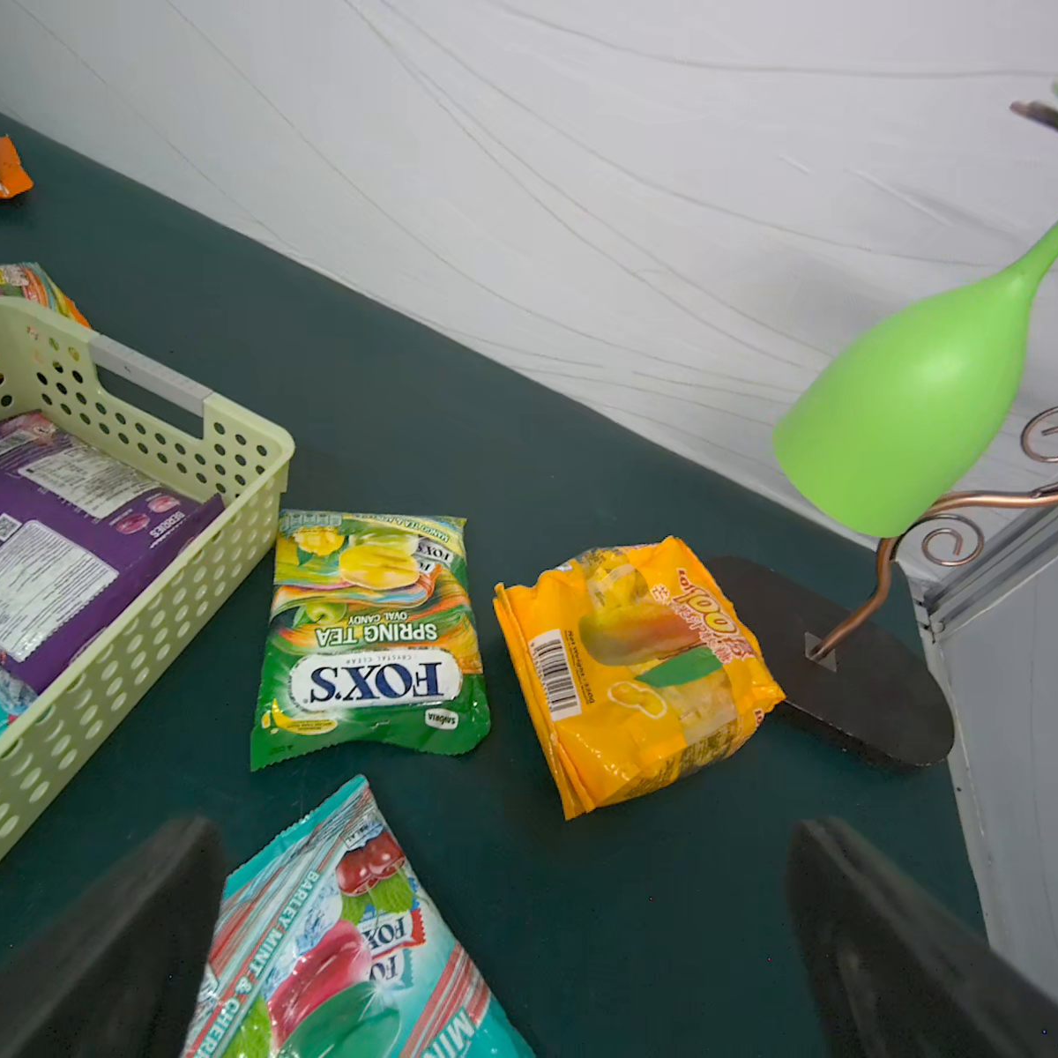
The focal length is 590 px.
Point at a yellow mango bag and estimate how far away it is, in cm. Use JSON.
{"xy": [649, 685], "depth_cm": 36.2}
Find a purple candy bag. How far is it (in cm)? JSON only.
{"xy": [14, 534], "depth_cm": 33.2}
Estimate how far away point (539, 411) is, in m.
0.616
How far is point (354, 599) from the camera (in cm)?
38.3
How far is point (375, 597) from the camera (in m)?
0.387
